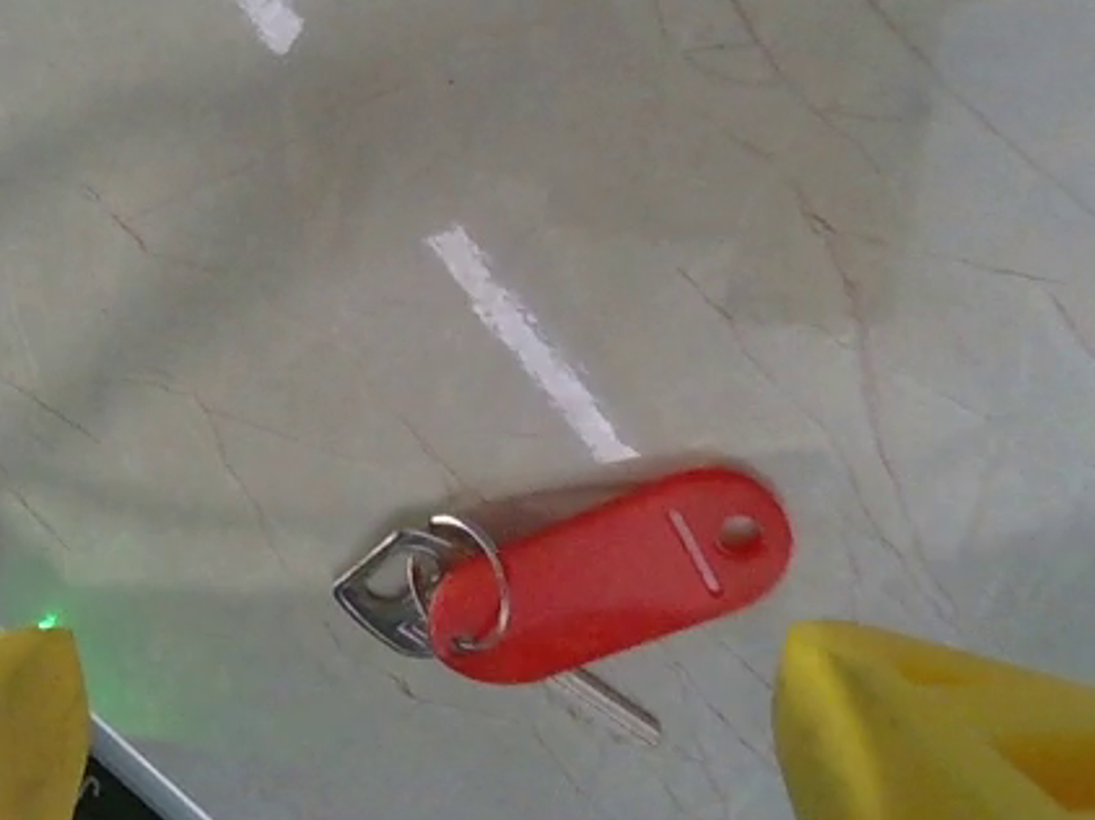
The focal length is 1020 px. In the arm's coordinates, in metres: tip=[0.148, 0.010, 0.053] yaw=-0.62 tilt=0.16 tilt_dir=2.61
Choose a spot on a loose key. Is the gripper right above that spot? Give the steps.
Loose key: at (613, 574)
Spot straight below the gripper: (475, 422)
Error right in the picture ≈ 0.019 m
Error up in the picture ≈ -0.017 m
Picture right, in the arm's axes = (cos(yaw), sin(yaw)) = (cos(-0.62), sin(-0.62)) = (0.814, -0.581)
Picture up, in the arm's axes = (-sin(yaw), cos(yaw)) = (0.581, 0.814)
Move = error right · picture right + error up · picture up = 0.019 · (0.814, -0.581) + (-0.017) · (0.581, 0.814) = (0.006, -0.025) m
Goal = tip + move = (0.148, 0.010) + (0.006, -0.025) = (0.154, -0.015) m
Distance to move = √(0.006² + (-0.025)²) = 0.026 m
Lined up (within 0.02 m)? 0.026 ≥ 0.02, so no
